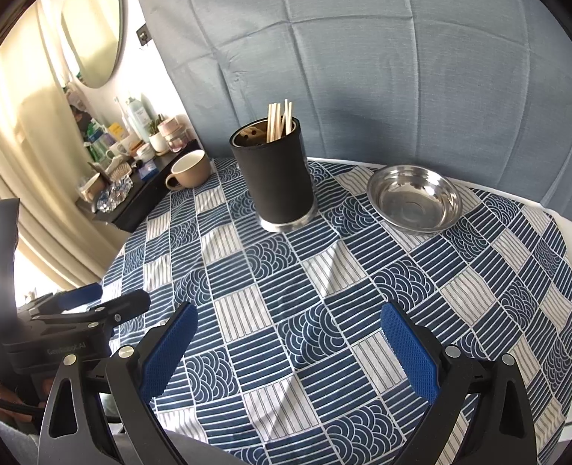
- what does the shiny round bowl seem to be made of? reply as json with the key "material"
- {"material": "metal"}
- how far between the empty steel dish seen at <415, 197> and pixel <479, 173>
A rough figure will do.
- That's roughly 16 centimetres.
- Can you tell me which is farther away, the black cylindrical holder seen at <275, 176> or pixel <244, 123>?
- It would be pixel <244, 123>.
- What is the depth separation between the empty steel dish seen at <415, 197> and the beige mug seen at <189, 169>, the farther of the two? A rough figure will do.
- The beige mug seen at <189, 169> is farther by 14 centimetres.
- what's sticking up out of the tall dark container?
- some thin light-coloured sticks
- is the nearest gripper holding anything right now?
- no, it's empty
